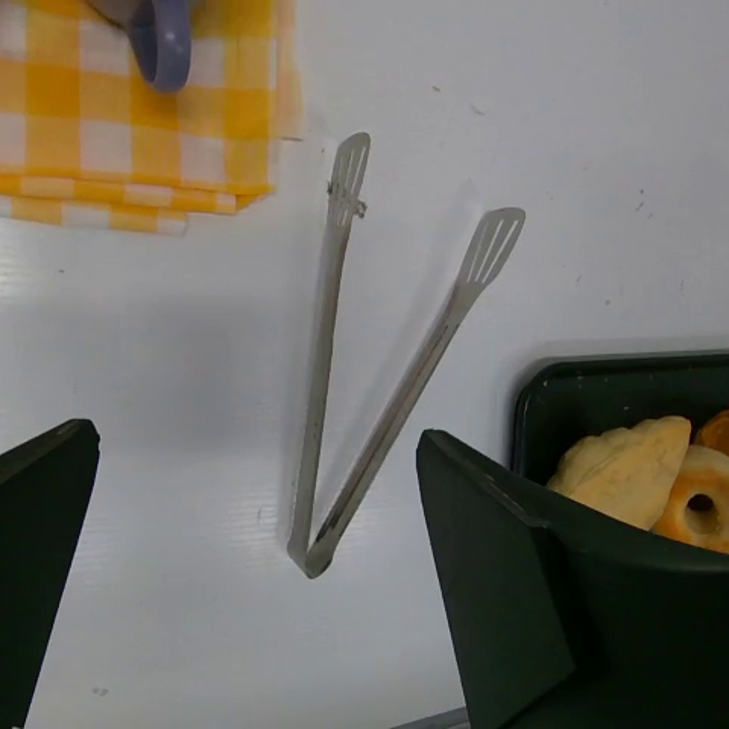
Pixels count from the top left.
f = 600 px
Q: Is the checked cloth near 22,137 less than 40 centimeters from the gripper's fingertips?
A: Yes
Q: lateral delta fingertips to the cup near 160,37
In centimetres, please. A rough figure will do. Digits only. Use signs: + is right.
A: -4
Q: How far ahead of the fingertips, along the gripper's axis, is the cup near 160,37 in centimetres? A rough figure will do. Digits only.
A: 17
